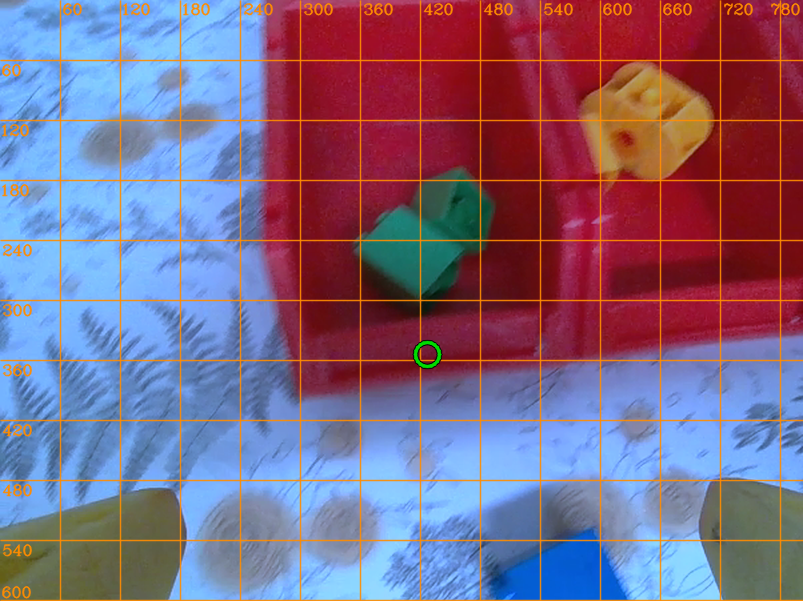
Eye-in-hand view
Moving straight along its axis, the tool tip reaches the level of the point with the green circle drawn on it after 0.120 m.
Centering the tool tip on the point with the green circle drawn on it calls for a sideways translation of 0.004 m to the left.
